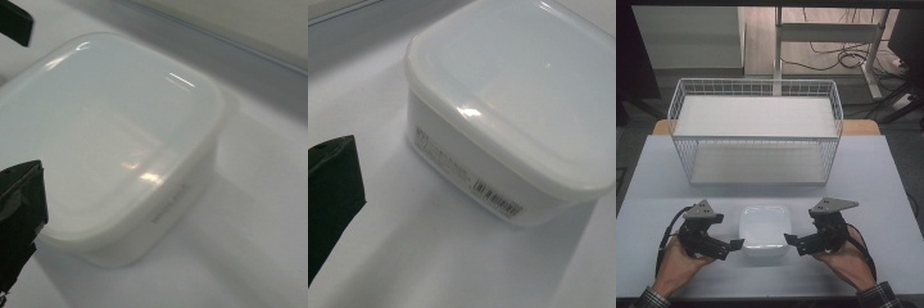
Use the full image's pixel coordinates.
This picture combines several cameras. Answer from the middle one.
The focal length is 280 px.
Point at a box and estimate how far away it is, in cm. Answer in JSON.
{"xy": [526, 107], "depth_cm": 12.5}
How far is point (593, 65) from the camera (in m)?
0.155
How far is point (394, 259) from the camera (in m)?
0.136
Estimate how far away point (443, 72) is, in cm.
12.3
